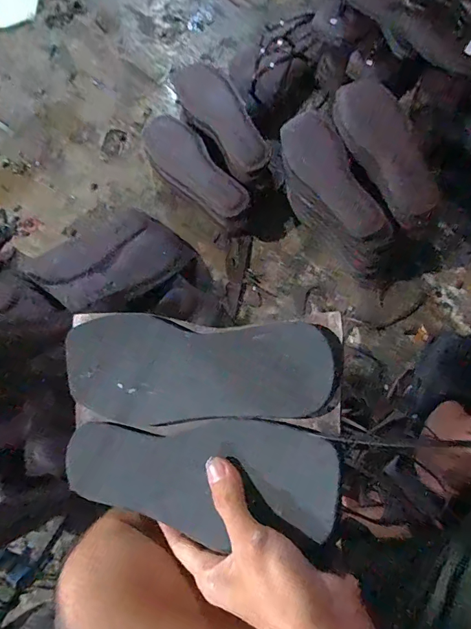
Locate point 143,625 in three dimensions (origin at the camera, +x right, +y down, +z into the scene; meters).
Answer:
(-0.065, 0.220, 0.252)

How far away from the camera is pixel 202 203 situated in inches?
28.59

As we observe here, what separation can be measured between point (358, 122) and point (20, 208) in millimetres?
632

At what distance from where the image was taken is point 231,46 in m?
0.89

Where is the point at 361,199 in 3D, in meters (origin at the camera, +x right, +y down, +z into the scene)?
(0.218, -0.191, 0.684)

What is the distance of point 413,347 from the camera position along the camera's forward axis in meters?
0.63

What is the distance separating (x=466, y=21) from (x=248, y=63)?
37.9 cm

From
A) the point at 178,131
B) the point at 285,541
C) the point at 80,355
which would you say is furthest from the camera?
the point at 178,131

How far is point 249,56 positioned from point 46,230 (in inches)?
20.51

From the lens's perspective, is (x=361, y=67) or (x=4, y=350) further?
(x=361, y=67)

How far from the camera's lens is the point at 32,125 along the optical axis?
880 mm

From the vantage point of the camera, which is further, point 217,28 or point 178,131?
point 217,28

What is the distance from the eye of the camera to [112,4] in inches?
38.10

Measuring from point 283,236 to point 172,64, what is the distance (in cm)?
45.3

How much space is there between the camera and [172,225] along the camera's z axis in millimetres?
742

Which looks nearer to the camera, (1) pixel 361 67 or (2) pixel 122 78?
(1) pixel 361 67

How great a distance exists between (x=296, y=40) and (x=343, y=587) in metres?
0.89

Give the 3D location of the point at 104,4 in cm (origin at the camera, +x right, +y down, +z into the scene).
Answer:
(-28.1, -66.5, 97.1)

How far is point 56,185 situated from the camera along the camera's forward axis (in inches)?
32.25

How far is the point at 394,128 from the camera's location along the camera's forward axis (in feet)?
2.08

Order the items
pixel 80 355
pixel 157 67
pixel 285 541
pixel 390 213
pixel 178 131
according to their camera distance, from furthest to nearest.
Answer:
pixel 157 67
pixel 178 131
pixel 390 213
pixel 80 355
pixel 285 541

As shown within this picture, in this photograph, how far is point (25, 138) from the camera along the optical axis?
86.7cm

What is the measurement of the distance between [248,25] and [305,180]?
0.43 metres
